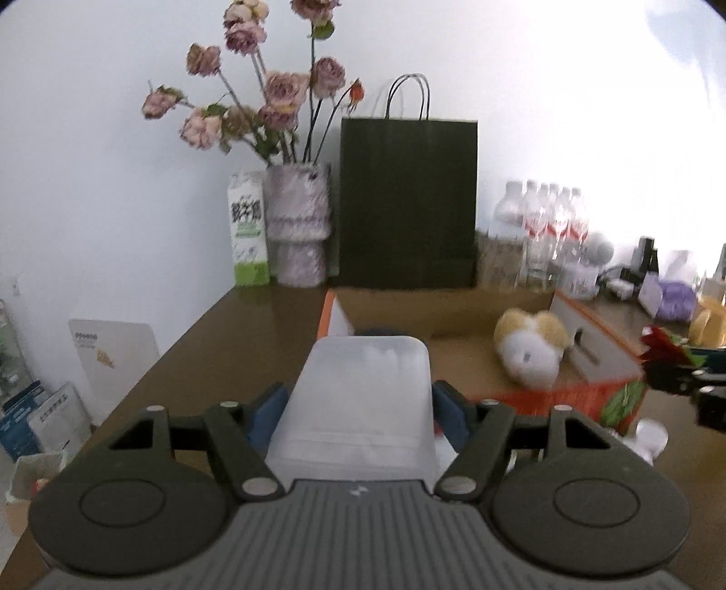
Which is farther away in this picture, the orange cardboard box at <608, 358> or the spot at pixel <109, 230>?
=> Looks like the spot at pixel <109, 230>.
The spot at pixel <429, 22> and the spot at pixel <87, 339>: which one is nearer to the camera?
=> The closer one is the spot at pixel <429, 22>.
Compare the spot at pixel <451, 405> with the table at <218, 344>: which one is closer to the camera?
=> Going with the spot at pixel <451, 405>.
